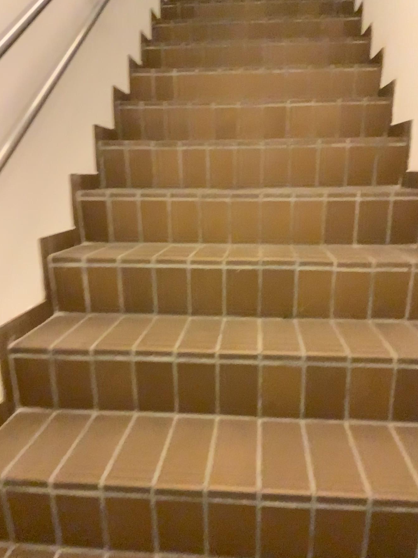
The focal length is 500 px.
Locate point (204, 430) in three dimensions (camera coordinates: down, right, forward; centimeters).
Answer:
(36, -1, 121)

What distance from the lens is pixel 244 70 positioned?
249 cm

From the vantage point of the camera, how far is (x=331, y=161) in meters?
1.93

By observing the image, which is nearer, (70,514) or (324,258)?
(70,514)

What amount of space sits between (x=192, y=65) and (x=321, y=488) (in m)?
2.18

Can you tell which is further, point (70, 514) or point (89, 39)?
point (89, 39)

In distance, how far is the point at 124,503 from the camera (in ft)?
3.49

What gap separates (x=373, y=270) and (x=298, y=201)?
39 centimetres

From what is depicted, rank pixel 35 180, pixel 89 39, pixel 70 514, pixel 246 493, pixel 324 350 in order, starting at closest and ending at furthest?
1. pixel 246 493
2. pixel 70 514
3. pixel 324 350
4. pixel 35 180
5. pixel 89 39

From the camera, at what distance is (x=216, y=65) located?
2548mm

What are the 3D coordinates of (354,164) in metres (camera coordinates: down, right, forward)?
(-0.44, 0.56, 1.92)

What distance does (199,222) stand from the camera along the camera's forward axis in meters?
1.77

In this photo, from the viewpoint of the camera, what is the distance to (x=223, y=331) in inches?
54.5

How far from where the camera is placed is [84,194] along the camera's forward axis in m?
1.77

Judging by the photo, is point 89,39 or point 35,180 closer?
point 35,180

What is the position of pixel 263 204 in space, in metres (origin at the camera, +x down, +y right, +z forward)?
(-0.25, 0.19, 1.72)

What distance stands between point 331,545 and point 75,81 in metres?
1.55

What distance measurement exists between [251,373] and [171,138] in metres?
1.23

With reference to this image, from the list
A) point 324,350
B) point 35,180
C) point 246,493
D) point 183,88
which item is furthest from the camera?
point 183,88

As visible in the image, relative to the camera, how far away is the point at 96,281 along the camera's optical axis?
5.08 ft

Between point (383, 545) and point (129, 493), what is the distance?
0.52 m

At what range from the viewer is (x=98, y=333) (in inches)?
54.1

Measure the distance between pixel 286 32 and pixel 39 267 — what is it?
2.05 m
